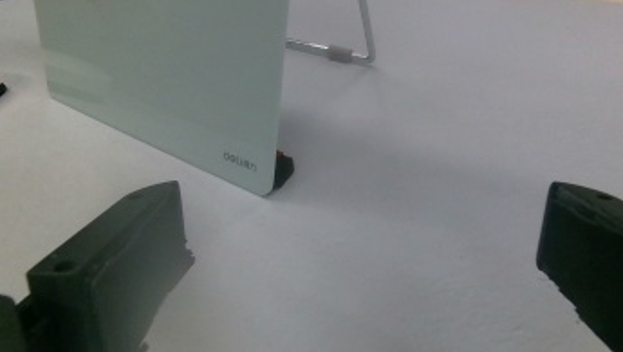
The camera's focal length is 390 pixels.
Question: Could you estimate how far the spot at x=349, y=139 is from the camera?
1. 11.2 cm 2. 22.2 cm
Answer: 2. 22.2 cm

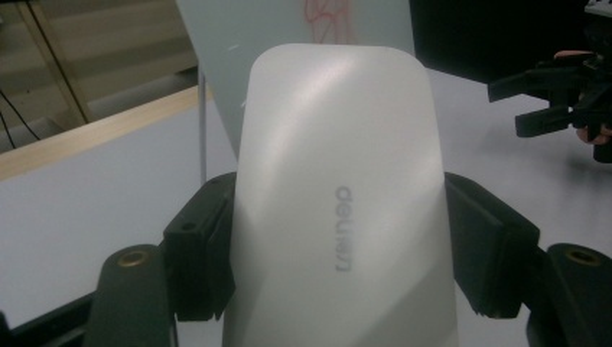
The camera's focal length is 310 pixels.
Question: Could you estimate how far the eraser near x=335, y=195 is from the camera?
1. 8.5 cm 2. 4.5 cm
Answer: 1. 8.5 cm

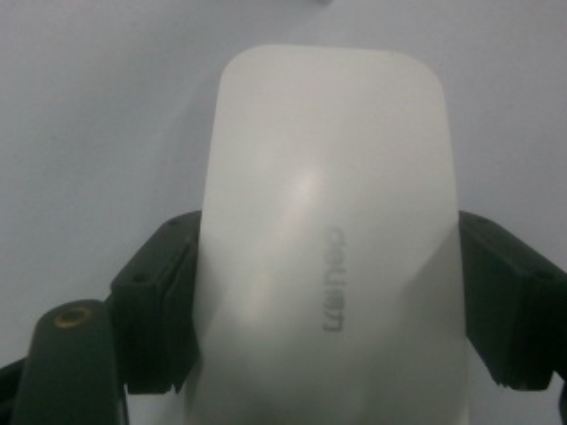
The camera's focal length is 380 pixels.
Question: Could you estimate how far the eraser near x=328, y=239 is from the camera?
1. 33.9 cm 2. 8.5 cm 3. 17.0 cm 4. 67.5 cm
Answer: 2. 8.5 cm

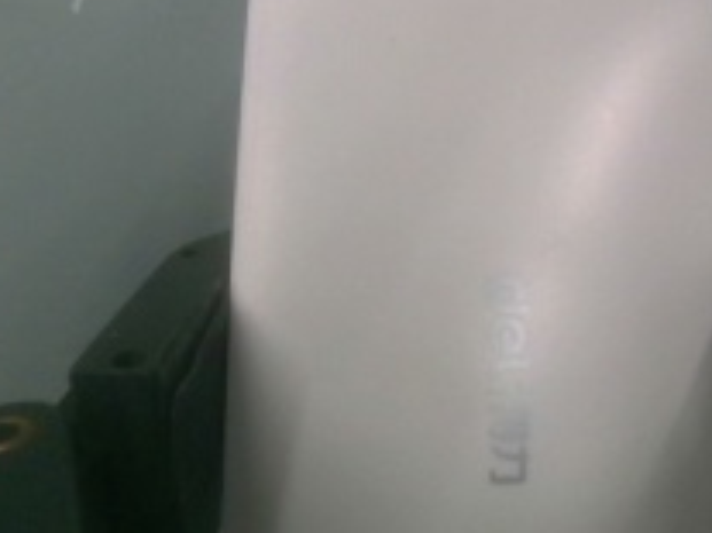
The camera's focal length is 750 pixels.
Question: Could you estimate how far the white block near x=479, y=287 is from the camera?
1. 4.1 cm 2. 16.9 cm 3. 8.3 cm 4. 2.0 cm
Answer: 3. 8.3 cm

